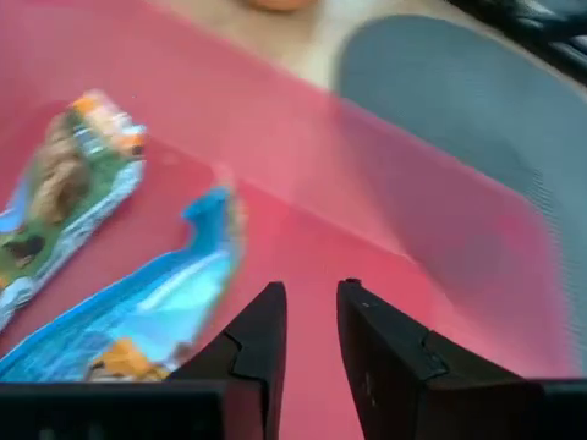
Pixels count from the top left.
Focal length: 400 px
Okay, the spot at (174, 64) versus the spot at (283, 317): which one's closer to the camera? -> spot at (283, 317)
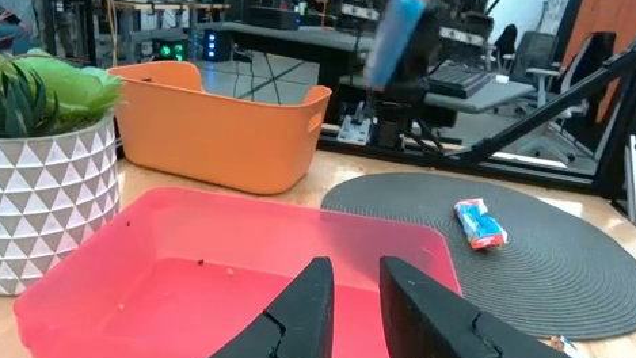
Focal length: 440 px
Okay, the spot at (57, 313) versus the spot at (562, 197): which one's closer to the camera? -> spot at (57, 313)
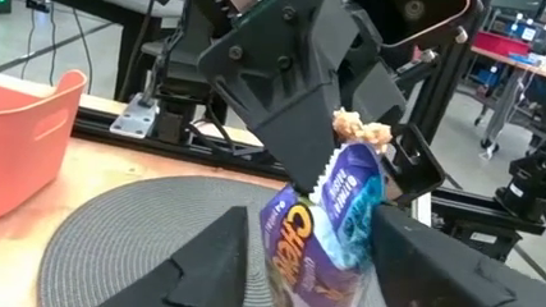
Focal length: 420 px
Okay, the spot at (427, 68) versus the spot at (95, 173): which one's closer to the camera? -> spot at (95, 173)
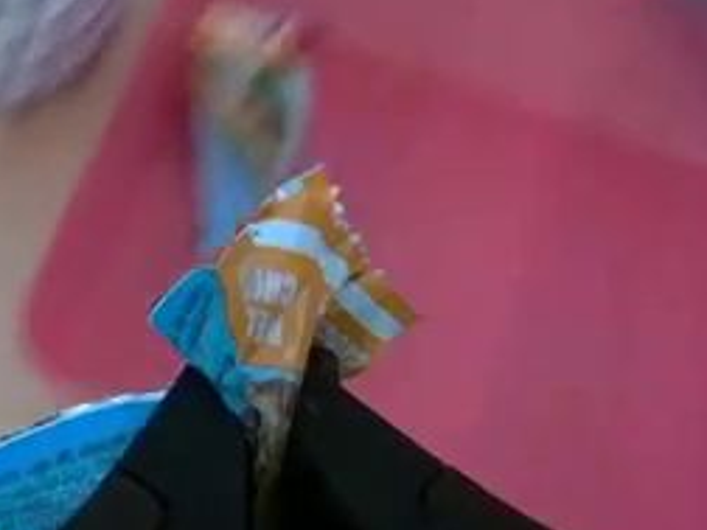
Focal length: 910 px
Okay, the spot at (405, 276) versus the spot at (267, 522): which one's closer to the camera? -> spot at (267, 522)
